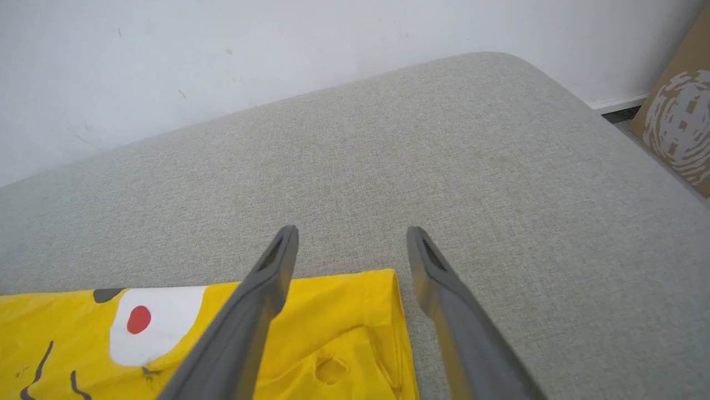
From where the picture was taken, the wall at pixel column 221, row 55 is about 480 millimetres away.
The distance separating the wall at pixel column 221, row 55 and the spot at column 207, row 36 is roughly 34 millimetres.
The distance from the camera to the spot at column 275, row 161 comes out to 300 millimetres.
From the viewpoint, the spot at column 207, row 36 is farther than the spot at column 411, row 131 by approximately 162 millimetres.
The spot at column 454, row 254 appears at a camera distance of 200 millimetres.
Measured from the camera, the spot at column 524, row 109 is 293 millimetres away.
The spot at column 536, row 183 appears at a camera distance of 227 millimetres.
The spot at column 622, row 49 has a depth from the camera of 554 millimetres.
